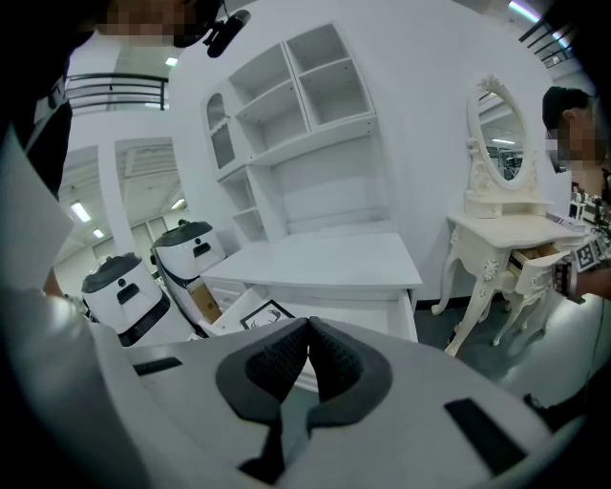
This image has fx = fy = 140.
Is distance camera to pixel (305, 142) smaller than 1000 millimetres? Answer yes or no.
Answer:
yes
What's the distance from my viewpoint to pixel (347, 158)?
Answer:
76.3 centimetres
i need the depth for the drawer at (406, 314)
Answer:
28.2 centimetres
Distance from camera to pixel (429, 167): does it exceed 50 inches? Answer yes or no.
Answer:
no
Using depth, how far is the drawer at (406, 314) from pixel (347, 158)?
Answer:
84.3 centimetres
